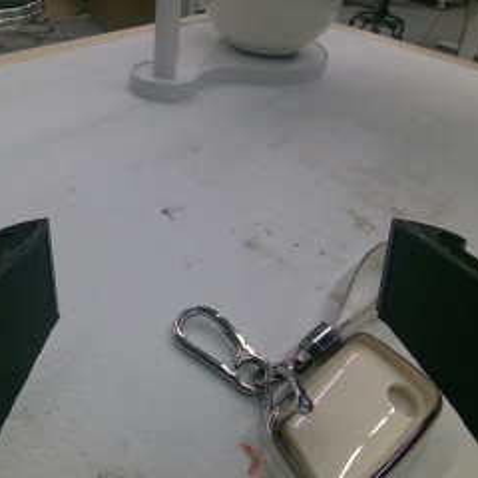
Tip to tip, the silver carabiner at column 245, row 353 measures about 5cm.
